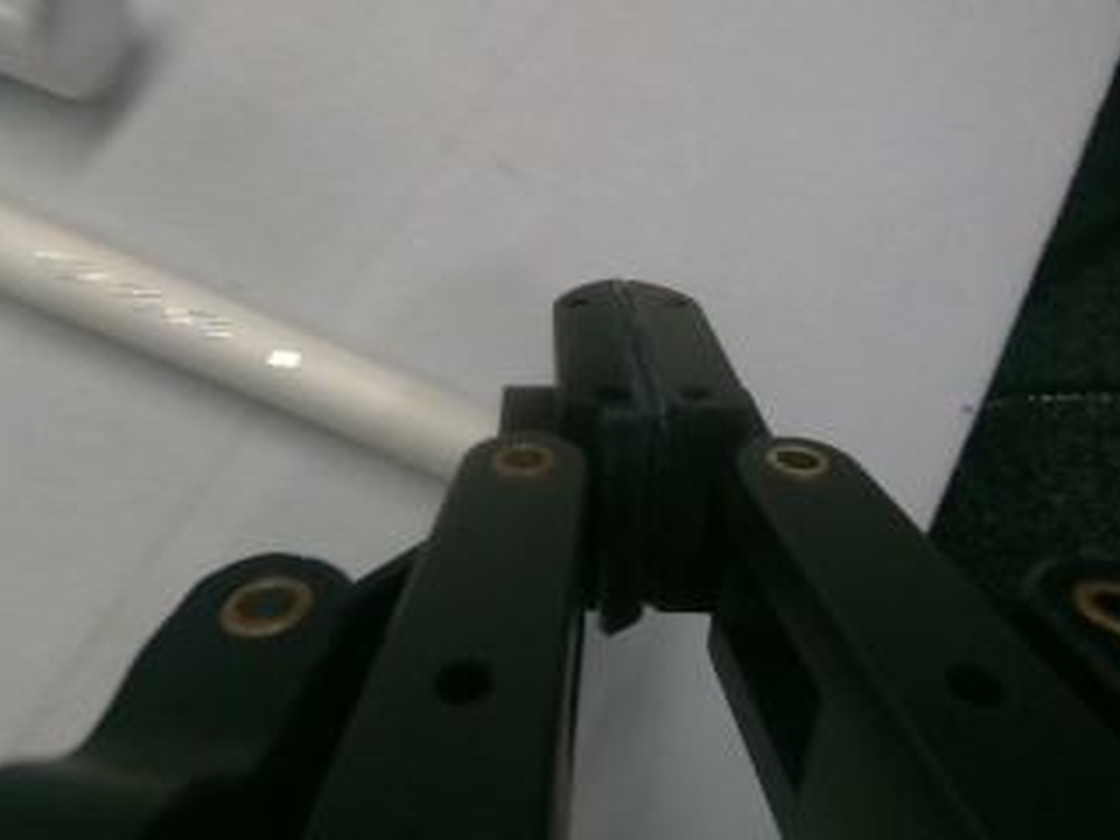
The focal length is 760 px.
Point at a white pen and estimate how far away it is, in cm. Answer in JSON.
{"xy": [141, 316], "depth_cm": 12.2}
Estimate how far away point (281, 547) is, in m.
0.12
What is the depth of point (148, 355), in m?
0.12
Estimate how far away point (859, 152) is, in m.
0.15
